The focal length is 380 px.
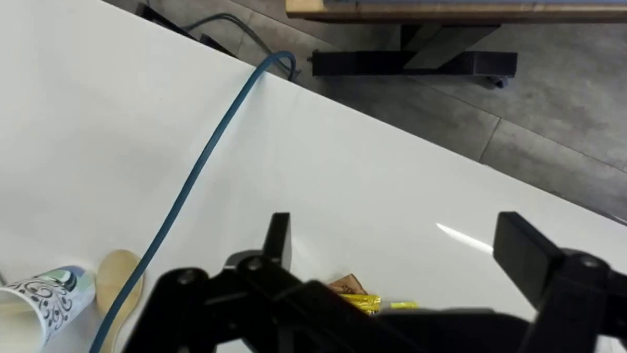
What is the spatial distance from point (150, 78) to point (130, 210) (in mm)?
169

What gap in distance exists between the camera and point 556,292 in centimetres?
9.2

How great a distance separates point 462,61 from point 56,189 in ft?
3.521

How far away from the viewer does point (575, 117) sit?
4.078ft

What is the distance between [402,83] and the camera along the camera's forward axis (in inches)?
49.93

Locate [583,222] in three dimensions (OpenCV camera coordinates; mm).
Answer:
(330, 56, 458)

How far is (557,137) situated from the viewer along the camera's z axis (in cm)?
125.7

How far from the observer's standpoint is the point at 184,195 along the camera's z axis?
399 mm

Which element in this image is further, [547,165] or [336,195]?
[547,165]

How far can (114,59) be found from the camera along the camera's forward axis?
477 mm

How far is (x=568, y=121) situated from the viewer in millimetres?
1247

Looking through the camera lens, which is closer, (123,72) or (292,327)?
(292,327)

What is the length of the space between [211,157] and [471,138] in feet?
3.420

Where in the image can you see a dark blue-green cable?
(185, 193)

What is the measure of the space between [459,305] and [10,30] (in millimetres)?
658

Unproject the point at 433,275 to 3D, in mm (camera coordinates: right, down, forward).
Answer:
(153, 127, 481)

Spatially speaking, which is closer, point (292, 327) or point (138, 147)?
point (292, 327)

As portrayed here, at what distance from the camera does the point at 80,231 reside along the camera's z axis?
0.504 meters
